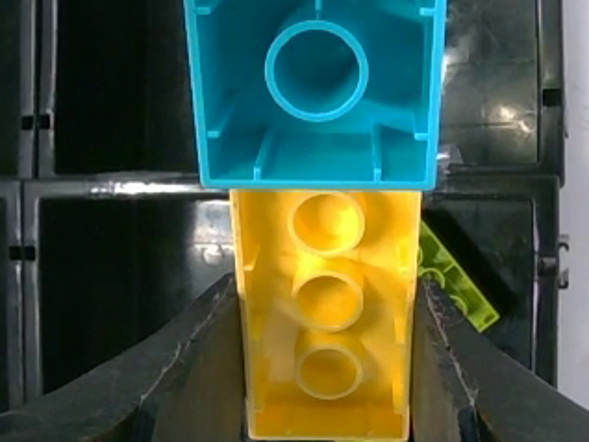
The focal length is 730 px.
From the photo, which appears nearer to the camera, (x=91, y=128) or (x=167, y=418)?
(x=167, y=418)

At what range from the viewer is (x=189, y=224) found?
15.96 inches

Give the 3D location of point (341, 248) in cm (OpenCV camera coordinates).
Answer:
(0.8, 0.5, 12.6)

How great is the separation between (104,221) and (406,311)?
0.278 m

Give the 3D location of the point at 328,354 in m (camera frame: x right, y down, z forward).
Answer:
(0.007, 0.025, 0.137)

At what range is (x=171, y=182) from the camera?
32.1 cm

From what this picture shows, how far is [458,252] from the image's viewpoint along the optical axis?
348 millimetres

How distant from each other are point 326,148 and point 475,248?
0.815ft

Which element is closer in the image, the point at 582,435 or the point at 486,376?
the point at 582,435

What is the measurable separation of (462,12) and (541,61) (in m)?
0.096

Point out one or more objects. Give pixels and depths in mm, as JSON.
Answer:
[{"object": "yellow brick", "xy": [326, 320], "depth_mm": 133}, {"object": "tray", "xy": [28, 185], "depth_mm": 349}]

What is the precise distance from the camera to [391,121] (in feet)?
0.371

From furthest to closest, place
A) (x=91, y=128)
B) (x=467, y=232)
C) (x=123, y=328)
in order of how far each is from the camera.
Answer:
(x=123, y=328) > (x=91, y=128) > (x=467, y=232)

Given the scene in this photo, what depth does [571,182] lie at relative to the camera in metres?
0.340

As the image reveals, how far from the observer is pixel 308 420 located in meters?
0.143

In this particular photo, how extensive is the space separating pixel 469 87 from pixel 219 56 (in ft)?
0.881

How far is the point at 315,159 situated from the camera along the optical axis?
0.371 feet

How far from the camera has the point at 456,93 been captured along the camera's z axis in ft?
1.172
